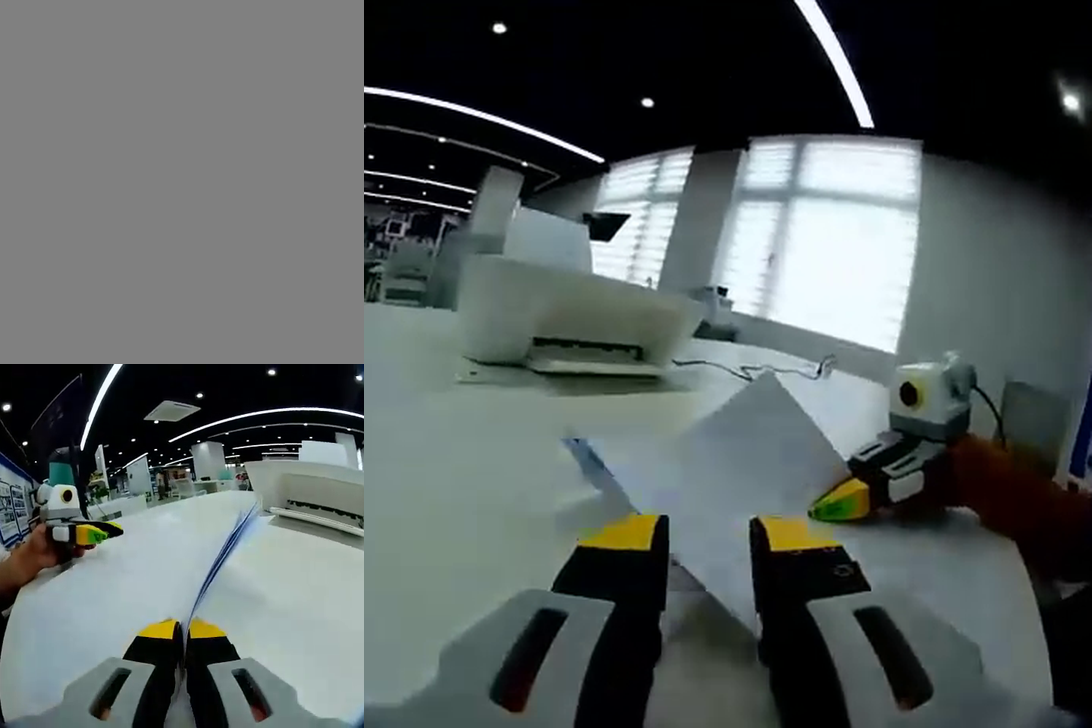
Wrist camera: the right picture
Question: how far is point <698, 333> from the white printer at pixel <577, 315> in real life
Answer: 79.8 inches

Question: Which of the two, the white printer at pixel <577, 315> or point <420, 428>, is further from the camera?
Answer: the white printer at pixel <577, 315>

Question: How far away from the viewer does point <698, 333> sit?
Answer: 98.5 inches

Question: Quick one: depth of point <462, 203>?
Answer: 160.5 inches

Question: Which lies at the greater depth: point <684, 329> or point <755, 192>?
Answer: point <755, 192>

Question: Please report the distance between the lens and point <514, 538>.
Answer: 5.3 inches

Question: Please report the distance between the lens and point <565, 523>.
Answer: 6.4 inches

